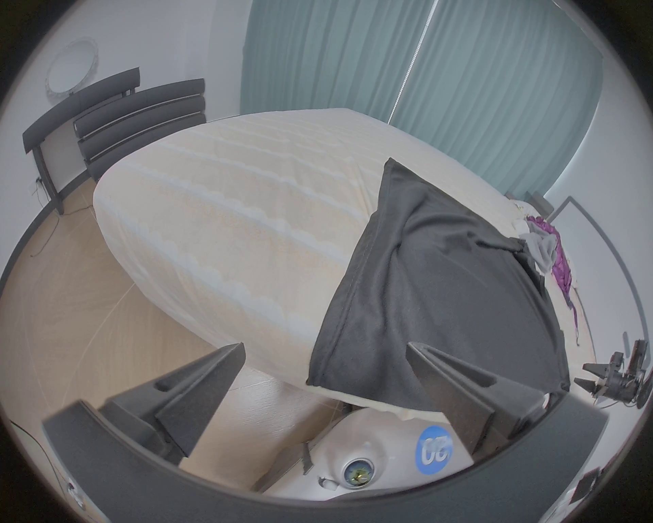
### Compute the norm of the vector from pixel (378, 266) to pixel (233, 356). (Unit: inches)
5 inches

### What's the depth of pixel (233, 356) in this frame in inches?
3 inches

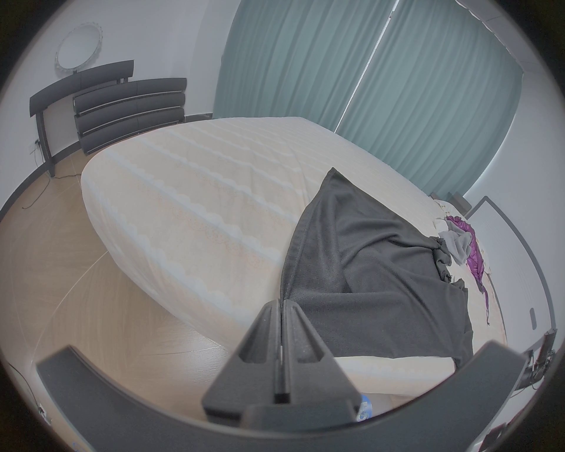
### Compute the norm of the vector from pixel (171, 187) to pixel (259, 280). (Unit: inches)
7 inches

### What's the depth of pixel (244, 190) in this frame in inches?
9 inches

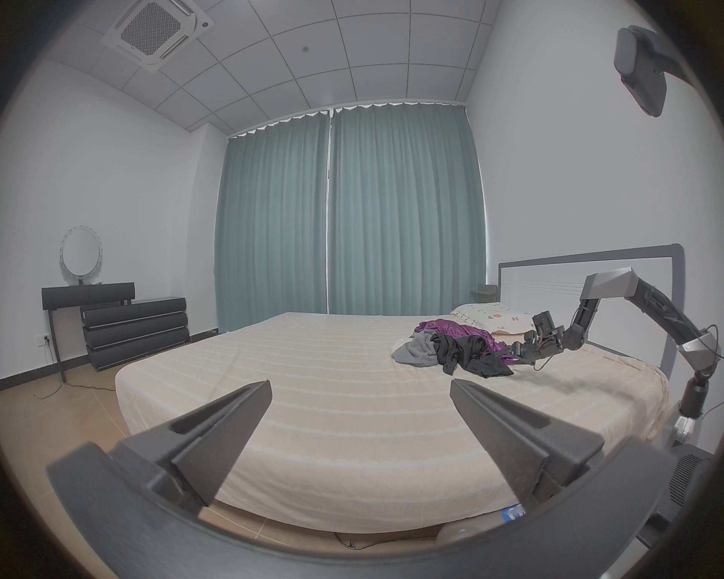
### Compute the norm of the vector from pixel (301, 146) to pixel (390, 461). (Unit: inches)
110 inches

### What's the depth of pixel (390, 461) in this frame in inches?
11 inches

